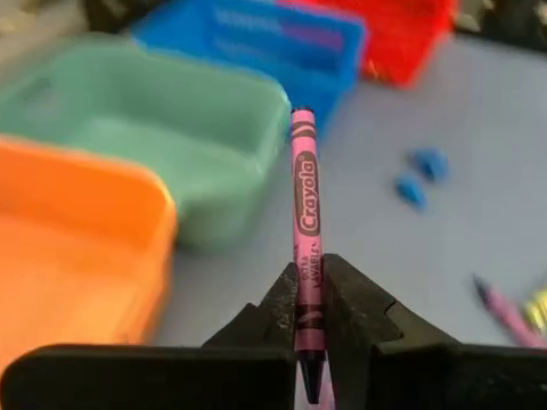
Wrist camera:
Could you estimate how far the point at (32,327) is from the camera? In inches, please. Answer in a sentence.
Relative to the camera, the point at (32,327) sits at a depth of 6.7 in.
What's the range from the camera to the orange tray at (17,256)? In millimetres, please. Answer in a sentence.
The depth of the orange tray at (17,256) is 193 mm.
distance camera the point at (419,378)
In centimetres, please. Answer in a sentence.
The z-distance from the camera to the point at (419,378) is 4.3 cm.
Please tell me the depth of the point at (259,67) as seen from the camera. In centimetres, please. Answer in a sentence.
The camera is separated from the point at (259,67) by 34.0 cm.
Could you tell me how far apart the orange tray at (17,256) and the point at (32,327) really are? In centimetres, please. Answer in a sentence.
From the orange tray at (17,256) to the point at (32,327) it is 4.5 cm.
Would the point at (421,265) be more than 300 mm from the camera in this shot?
no
